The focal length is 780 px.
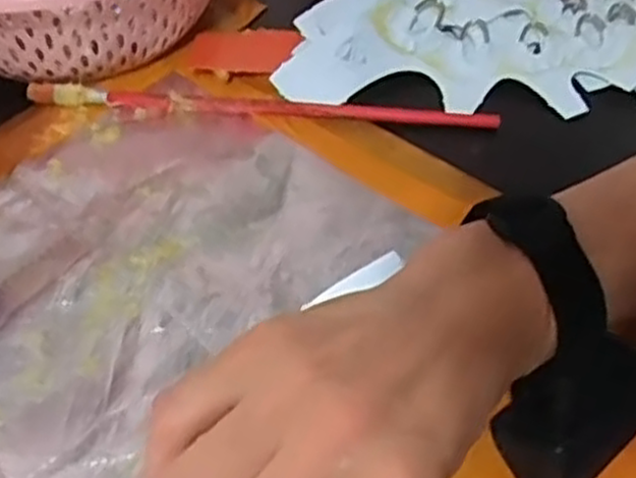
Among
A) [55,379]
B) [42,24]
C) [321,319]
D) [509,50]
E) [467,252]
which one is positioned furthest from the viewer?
[509,50]

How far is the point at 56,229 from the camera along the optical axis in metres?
0.380

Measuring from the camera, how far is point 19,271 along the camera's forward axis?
36.3 cm

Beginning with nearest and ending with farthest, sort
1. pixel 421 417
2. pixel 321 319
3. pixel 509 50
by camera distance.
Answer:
pixel 421 417
pixel 321 319
pixel 509 50

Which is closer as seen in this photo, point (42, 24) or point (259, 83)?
point (42, 24)

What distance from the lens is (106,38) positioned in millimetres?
427

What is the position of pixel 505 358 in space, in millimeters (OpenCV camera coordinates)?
(62, 39, 262)

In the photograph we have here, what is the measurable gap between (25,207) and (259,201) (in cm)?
11.9

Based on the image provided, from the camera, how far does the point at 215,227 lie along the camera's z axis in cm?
37.6

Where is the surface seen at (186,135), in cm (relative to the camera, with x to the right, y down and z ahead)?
(-7.3, -5.8, 42.9)

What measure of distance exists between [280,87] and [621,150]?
0.192m

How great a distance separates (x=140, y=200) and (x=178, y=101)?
0.078m

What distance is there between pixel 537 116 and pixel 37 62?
0.930ft

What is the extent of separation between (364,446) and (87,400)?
0.493ft

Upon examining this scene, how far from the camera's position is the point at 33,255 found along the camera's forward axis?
369 millimetres

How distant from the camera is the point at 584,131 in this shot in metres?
0.433

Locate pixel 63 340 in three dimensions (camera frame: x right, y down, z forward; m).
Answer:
(-0.110, 0.044, 0.336)

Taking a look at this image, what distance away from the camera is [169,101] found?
1.438ft

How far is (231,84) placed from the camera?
457 mm

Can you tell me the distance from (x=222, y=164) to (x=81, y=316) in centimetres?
11.1

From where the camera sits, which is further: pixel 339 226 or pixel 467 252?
pixel 339 226

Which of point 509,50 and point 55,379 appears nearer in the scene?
point 55,379

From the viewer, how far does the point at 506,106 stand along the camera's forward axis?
44.2 cm
